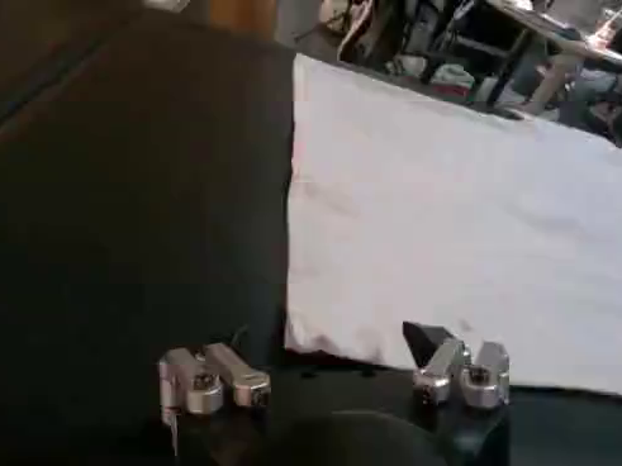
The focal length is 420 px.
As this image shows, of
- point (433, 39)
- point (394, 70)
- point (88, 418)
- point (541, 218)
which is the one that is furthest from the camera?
point (433, 39)

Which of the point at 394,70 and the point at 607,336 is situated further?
the point at 394,70

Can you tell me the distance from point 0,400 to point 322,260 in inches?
7.79

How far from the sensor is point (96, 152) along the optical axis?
326 mm

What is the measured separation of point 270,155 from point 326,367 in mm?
217

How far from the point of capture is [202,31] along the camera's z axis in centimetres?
57.4

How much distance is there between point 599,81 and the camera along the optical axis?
206.8 cm

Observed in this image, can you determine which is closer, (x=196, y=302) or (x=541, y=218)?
(x=196, y=302)

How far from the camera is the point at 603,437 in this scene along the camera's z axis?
25.6cm

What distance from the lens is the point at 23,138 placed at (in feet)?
1.025

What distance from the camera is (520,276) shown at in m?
0.352

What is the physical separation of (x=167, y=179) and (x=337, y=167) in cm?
15.8

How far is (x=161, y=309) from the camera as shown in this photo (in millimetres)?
238

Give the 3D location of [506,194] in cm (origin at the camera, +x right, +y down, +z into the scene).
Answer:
(21.1, -4.2, 45.0)

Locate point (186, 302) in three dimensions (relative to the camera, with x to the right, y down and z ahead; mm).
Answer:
(-74, 41, 247)

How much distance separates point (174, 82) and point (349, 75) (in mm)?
250

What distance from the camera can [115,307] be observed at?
23.2cm

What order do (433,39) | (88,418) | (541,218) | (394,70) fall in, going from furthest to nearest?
(433,39) → (394,70) → (541,218) → (88,418)

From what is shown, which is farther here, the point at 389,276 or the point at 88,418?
the point at 389,276

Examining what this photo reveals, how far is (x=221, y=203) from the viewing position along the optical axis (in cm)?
32.2

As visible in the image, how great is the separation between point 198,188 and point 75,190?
0.086 metres

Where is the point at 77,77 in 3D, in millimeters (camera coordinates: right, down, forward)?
(-225, -149, 399)

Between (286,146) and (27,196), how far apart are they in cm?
22.1
